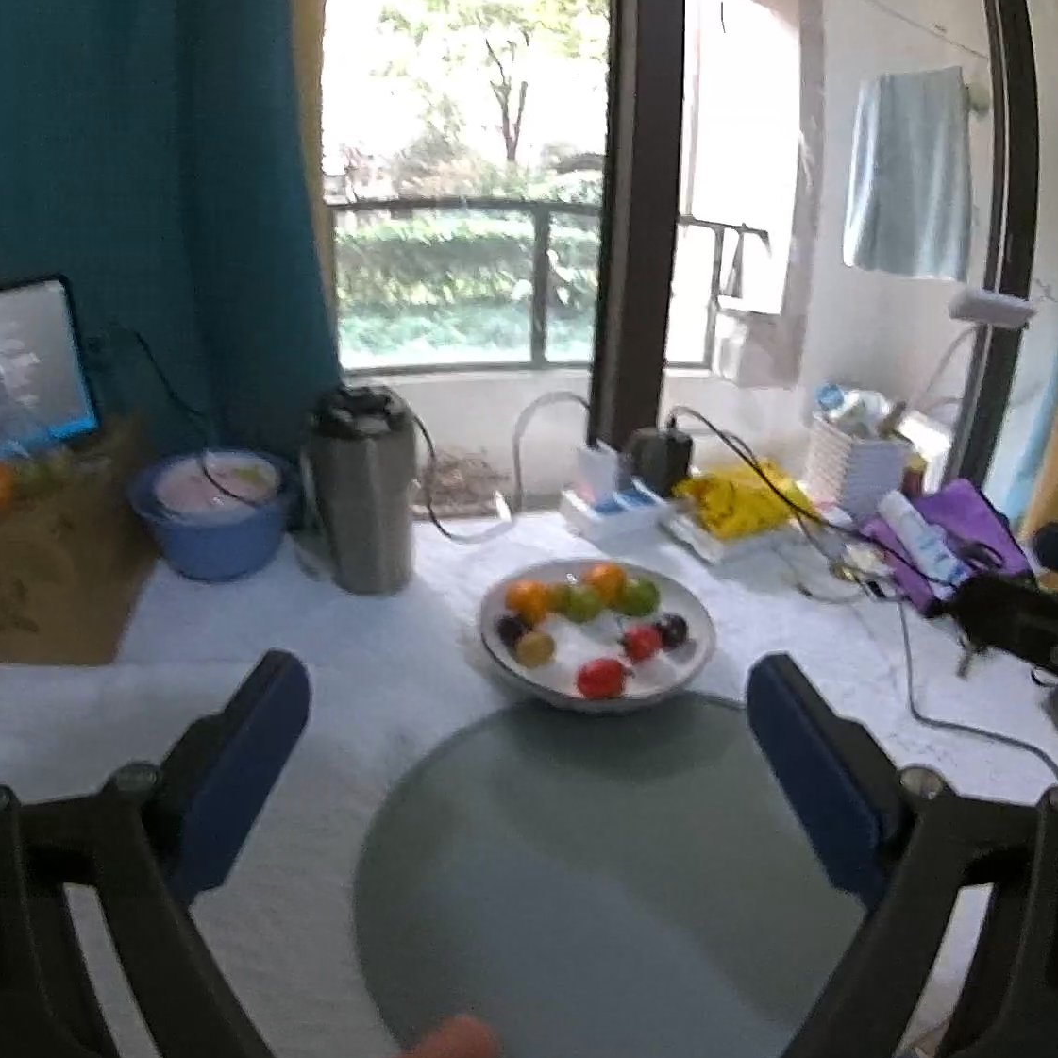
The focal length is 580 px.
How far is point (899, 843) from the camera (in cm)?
6.1
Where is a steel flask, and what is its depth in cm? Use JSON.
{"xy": [362, 496], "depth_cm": 44.6}
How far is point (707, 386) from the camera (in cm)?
223.7
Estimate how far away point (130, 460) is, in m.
0.446
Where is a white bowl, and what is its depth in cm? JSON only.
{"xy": [702, 640], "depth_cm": 41.2}
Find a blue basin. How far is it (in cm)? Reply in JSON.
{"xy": [211, 515], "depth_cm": 43.3}
